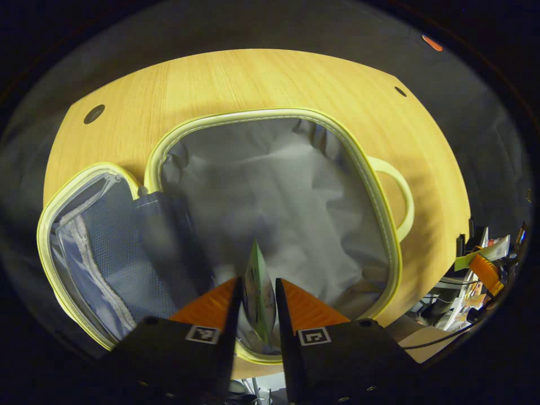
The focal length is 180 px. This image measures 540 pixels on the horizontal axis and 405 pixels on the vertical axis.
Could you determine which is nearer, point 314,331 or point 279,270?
point 314,331

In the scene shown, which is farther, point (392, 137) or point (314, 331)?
point (392, 137)

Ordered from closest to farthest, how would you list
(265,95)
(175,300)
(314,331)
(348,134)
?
(314,331), (175,300), (348,134), (265,95)

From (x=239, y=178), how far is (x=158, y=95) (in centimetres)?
23.5

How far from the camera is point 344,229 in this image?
0.23 meters

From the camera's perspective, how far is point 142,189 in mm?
127

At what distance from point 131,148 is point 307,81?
34.9 centimetres

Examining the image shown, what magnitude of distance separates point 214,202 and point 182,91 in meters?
0.23

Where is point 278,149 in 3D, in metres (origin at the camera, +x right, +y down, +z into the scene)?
(0.012, -0.081, 0.234)

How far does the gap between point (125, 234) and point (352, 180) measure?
0.929 feet

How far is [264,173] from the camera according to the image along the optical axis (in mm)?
229

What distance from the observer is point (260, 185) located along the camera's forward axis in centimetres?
22.6

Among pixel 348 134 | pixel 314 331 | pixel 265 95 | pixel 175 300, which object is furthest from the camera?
pixel 265 95

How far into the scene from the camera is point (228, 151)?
0.682ft

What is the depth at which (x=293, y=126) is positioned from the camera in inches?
8.08

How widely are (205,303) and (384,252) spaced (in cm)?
20.9

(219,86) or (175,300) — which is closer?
(175,300)

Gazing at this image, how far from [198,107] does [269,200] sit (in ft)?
0.66

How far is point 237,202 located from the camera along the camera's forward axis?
215 mm

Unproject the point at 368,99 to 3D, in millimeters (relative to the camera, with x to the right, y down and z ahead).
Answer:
(235, -276, 312)

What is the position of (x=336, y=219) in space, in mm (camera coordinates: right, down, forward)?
(92, 27, 237)

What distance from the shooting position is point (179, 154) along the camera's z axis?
17.2 centimetres

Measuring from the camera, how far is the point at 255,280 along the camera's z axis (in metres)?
0.12
